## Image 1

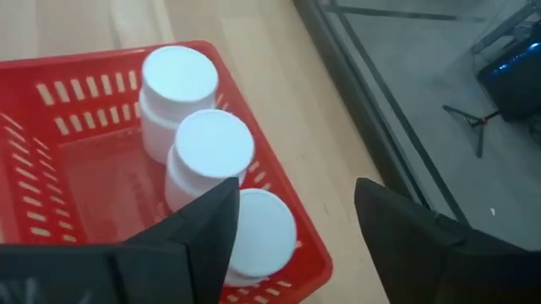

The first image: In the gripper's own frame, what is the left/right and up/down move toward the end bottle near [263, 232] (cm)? left: 1.3 centimetres / down: 1.5 centimetres
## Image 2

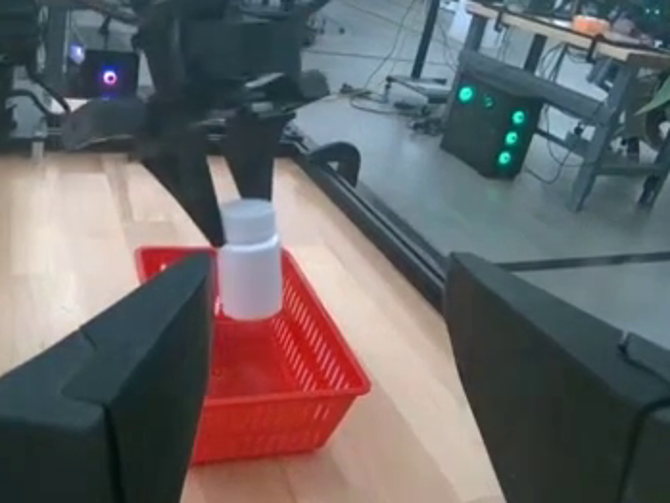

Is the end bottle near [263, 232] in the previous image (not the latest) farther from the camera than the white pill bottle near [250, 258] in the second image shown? no
